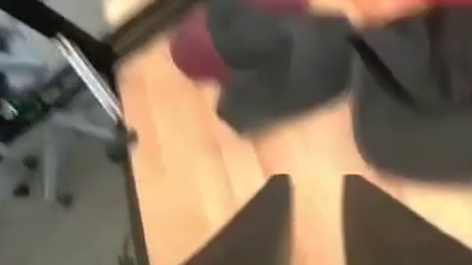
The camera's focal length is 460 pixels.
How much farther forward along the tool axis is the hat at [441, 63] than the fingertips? 39.9 cm
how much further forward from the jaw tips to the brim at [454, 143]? 33.4 cm
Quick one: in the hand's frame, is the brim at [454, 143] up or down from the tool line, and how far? down: 13.4 cm
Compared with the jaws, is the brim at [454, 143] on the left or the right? right
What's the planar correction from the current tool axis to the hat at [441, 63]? right: 17.2 cm and down: 6.6 cm
